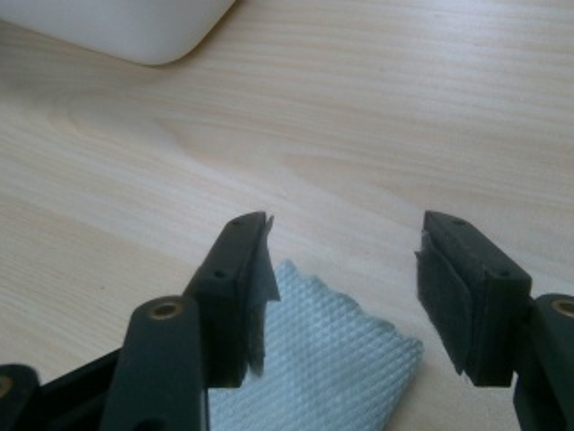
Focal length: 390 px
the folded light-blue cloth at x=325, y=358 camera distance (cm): 13.4
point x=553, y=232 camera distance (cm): 14.7
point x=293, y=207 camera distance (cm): 18.0
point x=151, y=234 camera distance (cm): 19.4
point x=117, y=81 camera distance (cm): 24.8
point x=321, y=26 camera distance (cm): 22.6
